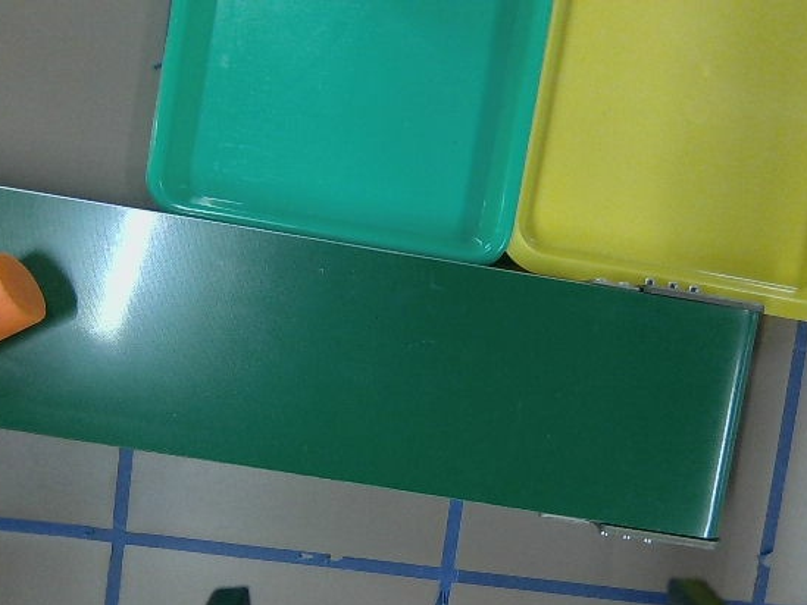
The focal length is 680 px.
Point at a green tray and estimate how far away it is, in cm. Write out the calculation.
Pixel: (369, 124)
Endpoints: (162, 76), (528, 134)
Size in pixels = √((528 - 162)² + (134 - 76)²) = 371 px
True size ≈ 24.9 cm
Depth = focal length · true size / size in pixels = 680 · 24.9 / 371 = 45.6 cm
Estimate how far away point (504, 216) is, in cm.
46.4
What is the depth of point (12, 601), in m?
0.506
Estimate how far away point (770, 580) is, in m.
0.517
